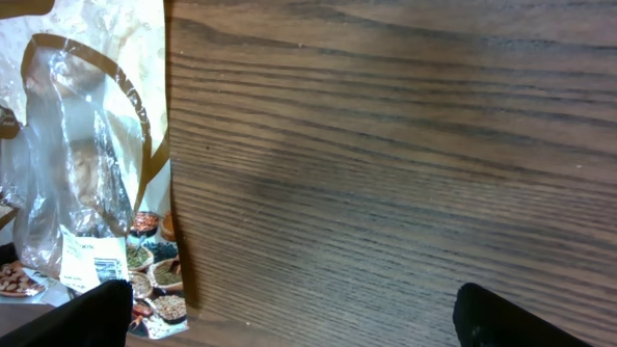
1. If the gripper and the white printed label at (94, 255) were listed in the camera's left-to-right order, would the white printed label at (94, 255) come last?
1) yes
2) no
2) no
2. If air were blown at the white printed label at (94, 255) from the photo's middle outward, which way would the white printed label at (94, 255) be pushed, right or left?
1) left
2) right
1) left
